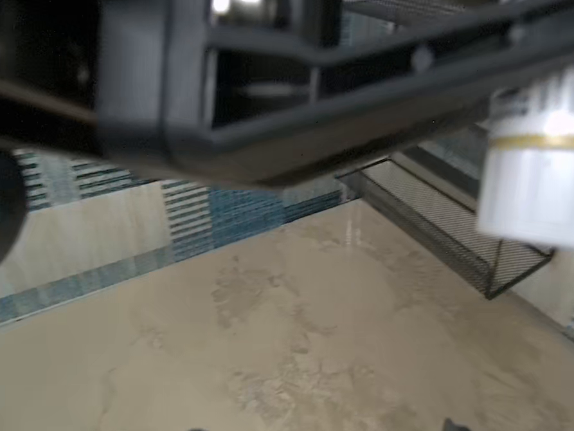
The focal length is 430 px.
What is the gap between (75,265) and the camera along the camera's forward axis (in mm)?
673

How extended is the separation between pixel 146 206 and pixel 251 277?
19.4cm

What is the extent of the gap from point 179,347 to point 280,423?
6.33 inches

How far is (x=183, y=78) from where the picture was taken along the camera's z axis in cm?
5.2

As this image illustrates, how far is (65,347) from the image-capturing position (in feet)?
1.817

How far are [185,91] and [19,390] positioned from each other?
0.566 metres

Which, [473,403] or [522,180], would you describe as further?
[473,403]

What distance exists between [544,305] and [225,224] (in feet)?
1.676

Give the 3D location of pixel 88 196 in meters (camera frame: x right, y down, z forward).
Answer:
(-0.275, -0.026, 0.640)

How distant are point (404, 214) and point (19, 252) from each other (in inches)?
20.55

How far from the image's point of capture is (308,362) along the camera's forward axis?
512 mm

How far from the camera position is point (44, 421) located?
1.557ft

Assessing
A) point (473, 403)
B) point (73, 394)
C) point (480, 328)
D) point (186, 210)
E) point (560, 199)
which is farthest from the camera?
point (186, 210)

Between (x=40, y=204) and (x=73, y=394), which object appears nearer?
(x=73, y=394)

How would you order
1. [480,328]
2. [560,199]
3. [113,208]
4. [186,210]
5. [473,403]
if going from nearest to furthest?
[560,199] → [473,403] → [480,328] → [113,208] → [186,210]

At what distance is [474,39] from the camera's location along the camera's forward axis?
0.059 metres

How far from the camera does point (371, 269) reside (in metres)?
0.647

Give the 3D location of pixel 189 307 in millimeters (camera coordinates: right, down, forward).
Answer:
(-126, 115, 598)

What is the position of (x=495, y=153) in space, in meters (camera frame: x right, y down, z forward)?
(0.036, -0.010, 0.071)

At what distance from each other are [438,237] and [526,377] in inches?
7.03

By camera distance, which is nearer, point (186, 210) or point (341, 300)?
point (341, 300)

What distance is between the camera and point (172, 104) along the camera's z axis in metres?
0.052

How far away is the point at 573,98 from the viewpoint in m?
0.062
